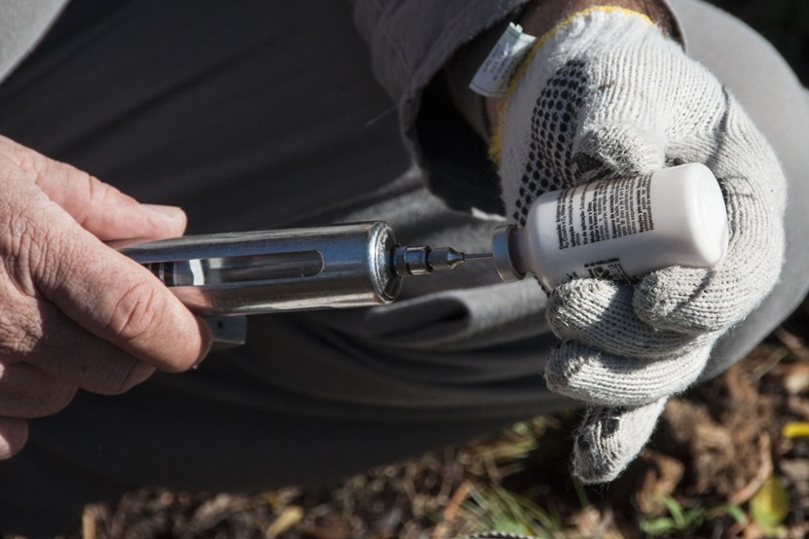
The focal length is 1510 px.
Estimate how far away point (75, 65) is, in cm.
65.2
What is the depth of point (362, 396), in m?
0.688
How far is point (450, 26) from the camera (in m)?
0.584
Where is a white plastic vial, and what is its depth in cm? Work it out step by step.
Position in the image: (617, 228)
Endpoints: (494, 252), (724, 208)
Size in the image = √((724 − 494)² + (252 − 208)²) = 234 px
Real size ≈ 7.6 cm
Distance from the camera = focal length × real size / size in the image = 1510 × 7.6 / 234 = 49.0 cm
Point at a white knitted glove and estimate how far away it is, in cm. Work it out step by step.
Position in the image: (636, 131)
Endpoints: (616, 8), (632, 458)
Size in the image = √((632 − 616)² + (458 − 8)²) = 450 px
Real size ≈ 15.5 cm
Distance from the camera = focal length × real size / size in the image = 1510 × 15.5 / 450 = 52.0 cm
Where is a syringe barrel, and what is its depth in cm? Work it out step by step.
Position in the image: (276, 269)
Endpoints: (121, 251), (389, 267)
Size in the image = √((389 − 121)² + (267 − 251)²) = 268 px
Real size ≈ 9.4 cm
Distance from the camera = focal length × real size / size in the image = 1510 × 9.4 / 268 = 53.0 cm
